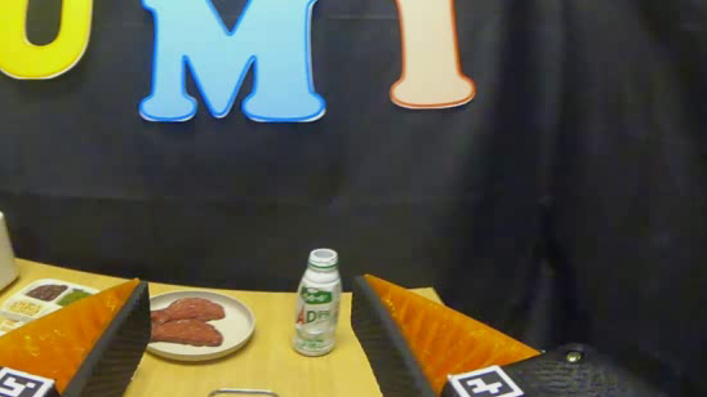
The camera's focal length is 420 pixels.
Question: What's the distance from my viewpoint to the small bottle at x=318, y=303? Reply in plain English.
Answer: The estimated depth of the small bottle at x=318, y=303 from the camera is 21in.

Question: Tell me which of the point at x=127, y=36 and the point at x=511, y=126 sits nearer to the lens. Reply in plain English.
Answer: When the point at x=127, y=36 and the point at x=511, y=126 are compared by distance to the camera, the closer is the point at x=127, y=36.

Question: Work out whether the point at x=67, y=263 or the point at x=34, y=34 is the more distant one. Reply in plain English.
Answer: Seen from the camera, of the point at x=67, y=263 and the point at x=34, y=34 the further one is the point at x=67, y=263.

